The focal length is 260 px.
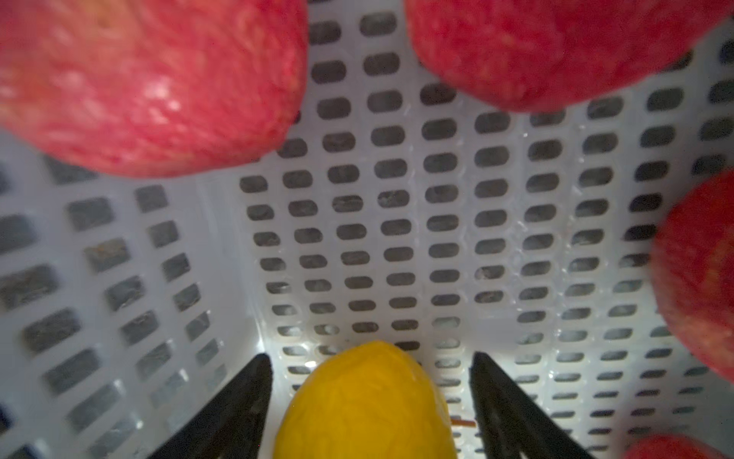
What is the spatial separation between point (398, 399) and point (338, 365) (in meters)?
0.019

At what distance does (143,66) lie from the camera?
0.034 m

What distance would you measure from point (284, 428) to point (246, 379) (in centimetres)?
1.9

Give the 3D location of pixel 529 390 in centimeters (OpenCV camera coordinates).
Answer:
(6.6, 6.6, 10.6)

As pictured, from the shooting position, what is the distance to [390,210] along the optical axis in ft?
0.287

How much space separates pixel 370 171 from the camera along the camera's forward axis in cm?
8.4

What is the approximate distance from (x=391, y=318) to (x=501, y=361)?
0.047m

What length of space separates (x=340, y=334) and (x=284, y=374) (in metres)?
0.034

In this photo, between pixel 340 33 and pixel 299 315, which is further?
pixel 299 315

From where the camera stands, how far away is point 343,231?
0.299 feet

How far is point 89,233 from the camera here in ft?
0.203

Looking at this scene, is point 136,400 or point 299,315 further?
point 299,315

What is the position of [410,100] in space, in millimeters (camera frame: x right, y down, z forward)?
(12, -34, 77)

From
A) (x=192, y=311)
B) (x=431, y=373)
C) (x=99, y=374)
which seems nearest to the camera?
(x=99, y=374)

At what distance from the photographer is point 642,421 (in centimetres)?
10.7

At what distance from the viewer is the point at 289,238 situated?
0.093 meters

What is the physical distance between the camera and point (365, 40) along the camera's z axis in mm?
72

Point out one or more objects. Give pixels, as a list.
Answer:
- lemon [365, 401]
